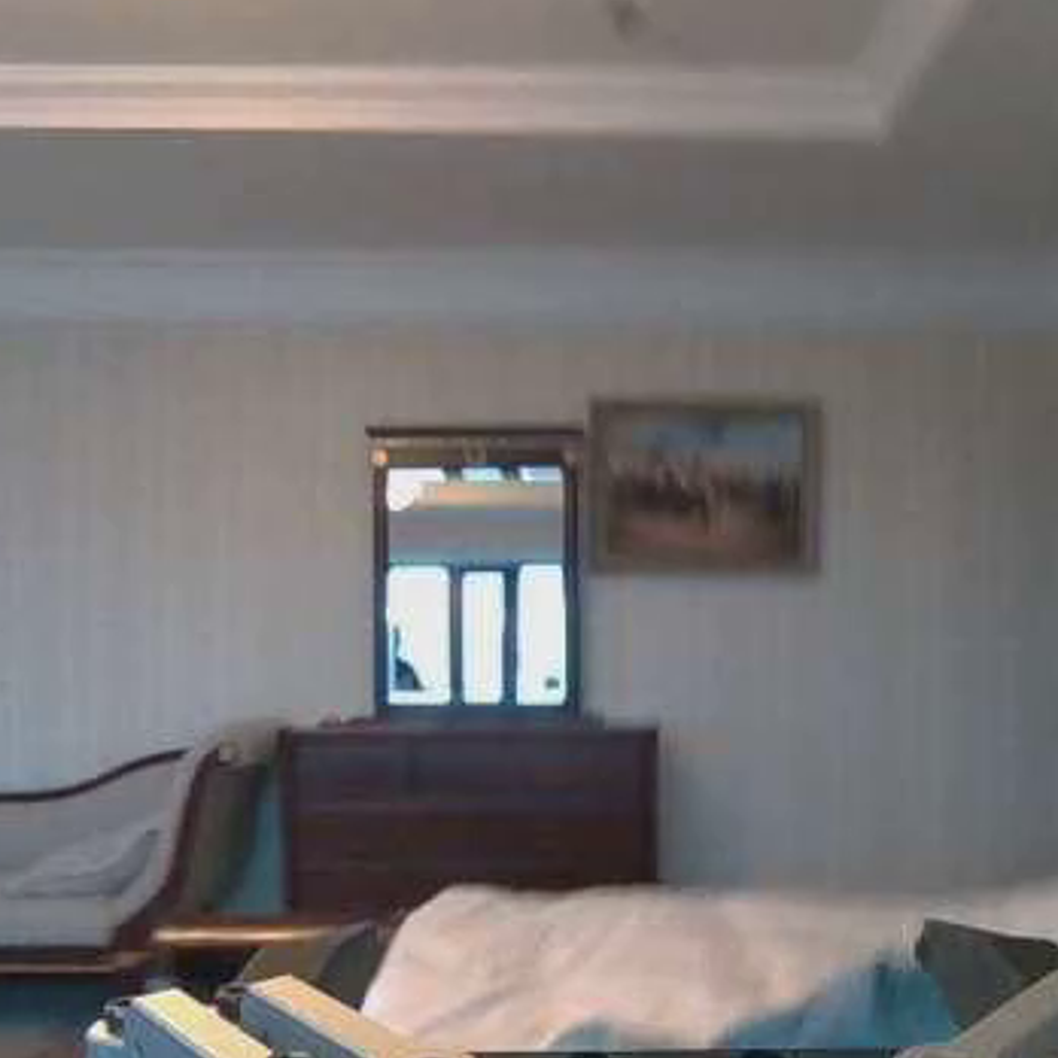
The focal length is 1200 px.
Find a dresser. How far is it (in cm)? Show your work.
Location: (396, 810)
Endpoints: (284, 817), (655, 817)
Apparent size = 655 - 284 = 371 px
True size ≈ 113.7 cm
Distance = focal length * true size / apparent size = 1200 * 113.7 / 371 = 367.8 cm
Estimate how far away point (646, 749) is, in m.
3.708
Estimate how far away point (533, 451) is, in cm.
415.7
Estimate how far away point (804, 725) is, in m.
4.213
